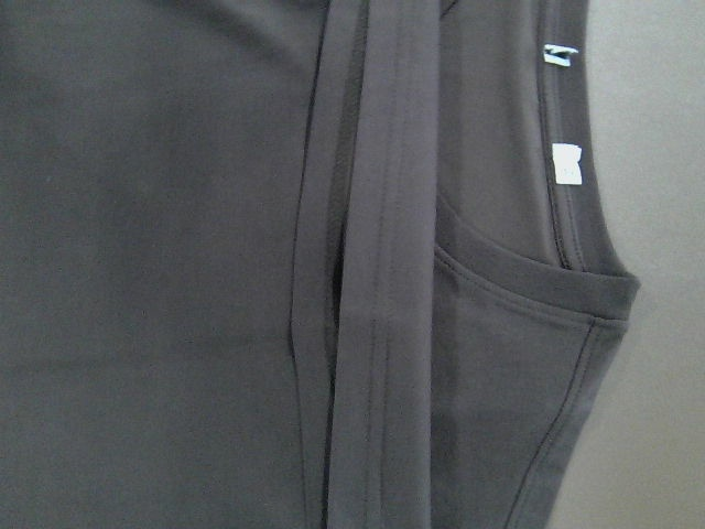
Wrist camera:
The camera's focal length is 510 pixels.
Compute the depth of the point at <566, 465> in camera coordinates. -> approximately 20.9 centimetres
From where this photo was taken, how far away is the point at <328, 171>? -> approximately 22.9 centimetres
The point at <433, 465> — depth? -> approximately 20.8 centimetres
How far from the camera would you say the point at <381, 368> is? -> approximately 21.2 centimetres
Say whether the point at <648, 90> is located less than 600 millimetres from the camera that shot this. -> yes
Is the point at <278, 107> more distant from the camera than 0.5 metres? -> no
